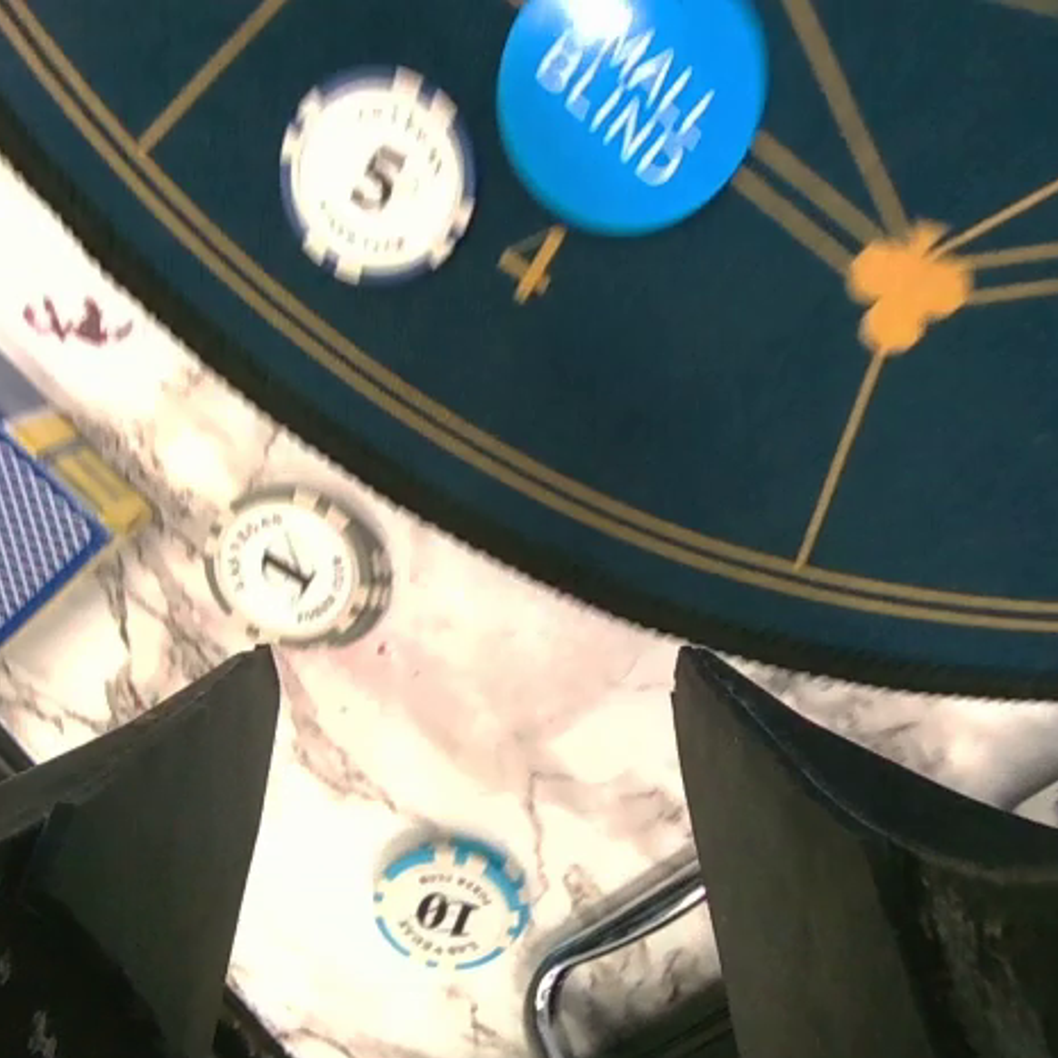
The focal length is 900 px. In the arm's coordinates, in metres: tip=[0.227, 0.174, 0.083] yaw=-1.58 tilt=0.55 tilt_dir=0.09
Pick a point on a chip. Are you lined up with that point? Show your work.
Chip: pixel (376, 146)
Where the gripper would land: (499, 550)
Gap right in the image ≈ -0.023 m
Gap up in the image ≈ 0.087 m
Image right, in the arm's axes = (cos(yaw), sin(yaw)) = (cos(-1.58), sin(-1.58)) = (-0.009, -1.000)
Image up, in the arm's axes = (-sin(yaw), cos(yaw)) = (1.000, -0.009)
Move = gap right × image right + gap up × image up = -0.023 × (-0.009, -1.000) + 0.087 × (1.000, -0.009) = (0.087, 0.022) m
New position = tip + move = (0.227, 0.174) + (0.087, 0.022) = (0.314, 0.196) m
Length of the move = √(0.087² + 0.022²) = 0.090 m
Lined up (within 0.02 m)? 0.090 ≥ 0.02, so no
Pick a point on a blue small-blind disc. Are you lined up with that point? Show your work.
Blue small-blind disc: pixel (629, 101)
Where the gripper would land: (499, 550)
Gap right in the image ≈ 0.027 m
Gap up in the image ≈ 0.093 m
Image right, in the arm's axes = (cos(yaw), sin(yaw)) = (cos(-1.58), sin(-1.58)) = (-0.009, -1.000)
Image up, in the arm's axes = (-sin(yaw), cos(yaw)) = (1.000, -0.009)
Move = gap right × image right + gap up × image up = 0.027 × (-0.009, -1.000) + 0.093 × (1.000, -0.009) = (0.093, -0.028) m
New position = tip + move = (0.227, 0.174) + (0.093, -0.028) = (0.320, 0.146) m
Length of the move = √(0.093² + (-0.028)²) = 0.097 m
Lined up (within 0.02 m)? 0.097 ≥ 0.02, so no
